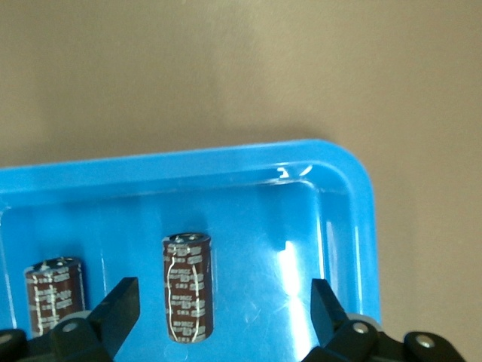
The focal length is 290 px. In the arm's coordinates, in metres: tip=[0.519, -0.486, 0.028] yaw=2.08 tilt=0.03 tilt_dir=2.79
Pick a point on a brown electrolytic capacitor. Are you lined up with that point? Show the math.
Brown electrolytic capacitor: pixel (188, 286)
Going straight down, the gripper lands at: (226, 272)
Offset right in the image: about -0.019 m
Offset up in the image: about 0.006 m (as if seen from straight overhead; perspective puts the point's pixel below the landing spot)
Image right, in the arm's axes = (cos(yaw), sin(yaw)) = (cos(2.08), sin(2.08)) = (-0.487, 0.873)
Image up, in the arm's axes = (-sin(yaw), cos(yaw)) = (-0.873, -0.487)
Move = offset right * image right + offset up * image up = -0.019 * (-0.487, 0.873) + 0.006 * (-0.873, -0.487) = (0.004, -0.020) m
Goal = tip + move = (0.519, -0.486) + (0.004, -0.020) = (0.523, -0.506) m
Length of the move = sqrt(0.004^2 + (-0.020)^2) = 0.02040 m
Lined up (within 0.02 m)? 0.02040 >= 0.02, so no
